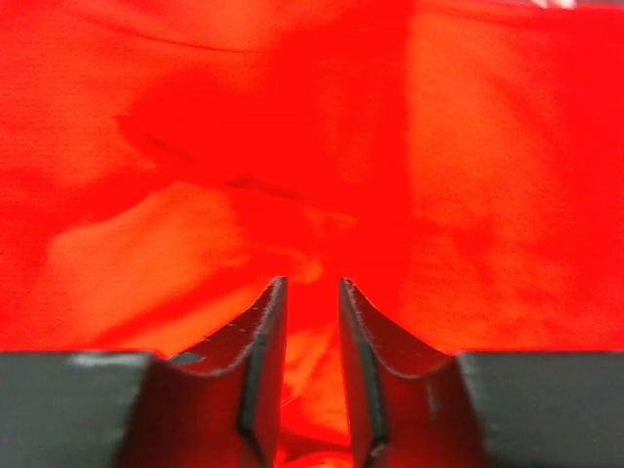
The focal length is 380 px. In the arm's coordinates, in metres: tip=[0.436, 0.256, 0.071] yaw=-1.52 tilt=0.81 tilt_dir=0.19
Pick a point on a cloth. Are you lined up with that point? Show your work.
Cloth: at (200, 150)
Going straight down, the gripper lands at: (326, 268)
Gap right in the image ≈ -0.067 m
Gap up in the image ≈ 0.063 m
Image right, in the arm's axes = (cos(yaw), sin(yaw)) = (cos(-1.52), sin(-1.52)) = (0.051, -0.999)
Image up, in the arm's axes = (-sin(yaw), cos(yaw)) = (0.999, 0.051)
Move = gap right * image right + gap up * image up = -0.067 * (0.051, -0.999) + 0.063 * (0.999, 0.051) = (0.060, 0.070) m
New position = tip + move = (0.436, 0.256) + (0.060, 0.070) = (0.496, 0.326) m
Length of the move = sqrt(0.060^2 + 0.070^2) = 0.092 m
Lined up (within 0.02 m)? 0.092 >= 0.02, so no
